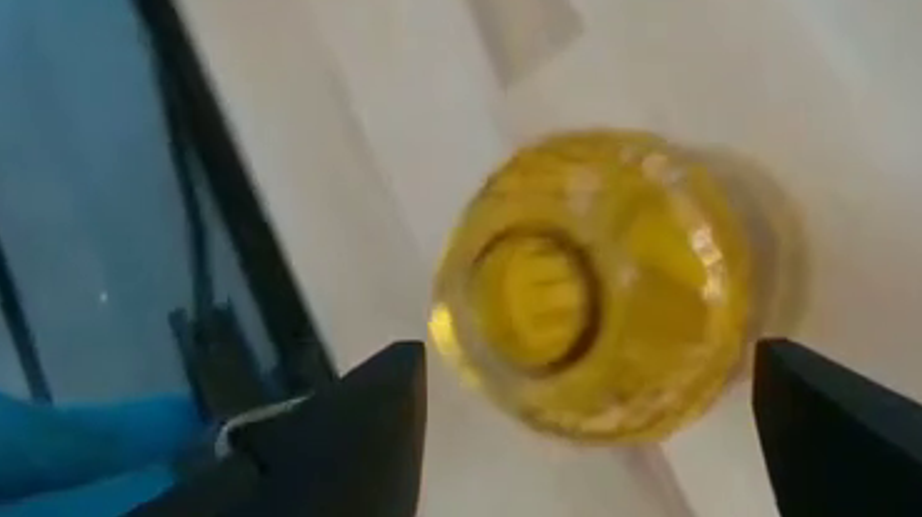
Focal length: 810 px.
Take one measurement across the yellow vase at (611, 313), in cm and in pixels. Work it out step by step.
True size ~ 5.5 cm
Endpoints: (576, 438), (662, 140)
Size in pixels = sqrt((662 - 576)**2 + (438 - 140)**2) = 310 px
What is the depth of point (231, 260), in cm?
29.8
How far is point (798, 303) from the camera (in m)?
0.205
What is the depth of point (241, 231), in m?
0.299
